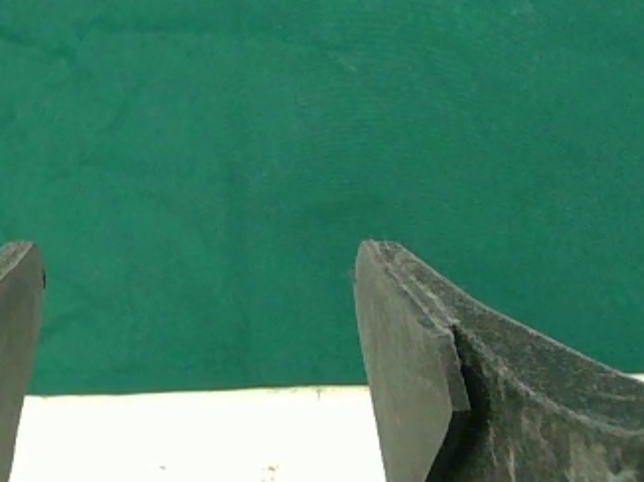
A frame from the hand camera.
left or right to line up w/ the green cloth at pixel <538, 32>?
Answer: Confirmed: right.
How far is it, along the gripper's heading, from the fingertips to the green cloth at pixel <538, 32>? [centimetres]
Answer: The green cloth at pixel <538, 32> is 13.3 cm ahead.
